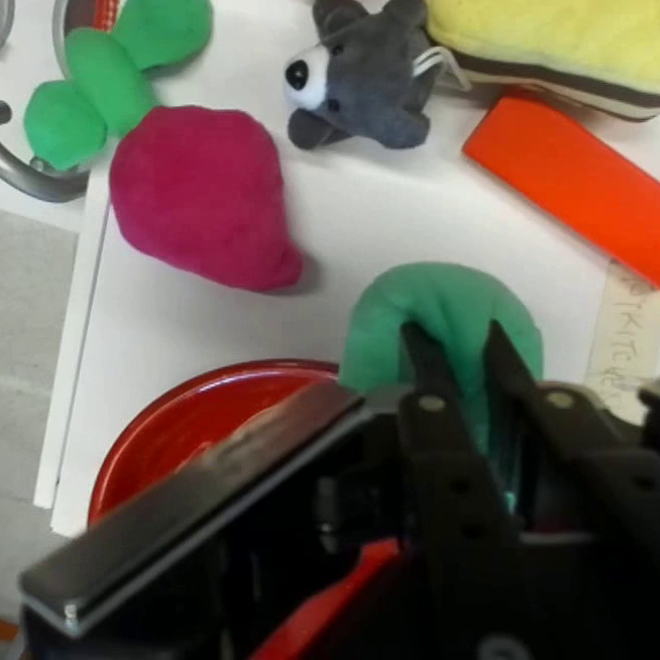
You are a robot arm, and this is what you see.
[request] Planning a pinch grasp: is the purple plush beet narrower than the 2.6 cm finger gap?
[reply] no
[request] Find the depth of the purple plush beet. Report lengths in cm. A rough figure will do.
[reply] The purple plush beet sits about 24 cm away.
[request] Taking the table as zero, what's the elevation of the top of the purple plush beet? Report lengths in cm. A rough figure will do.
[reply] Its top is 4 cm up.
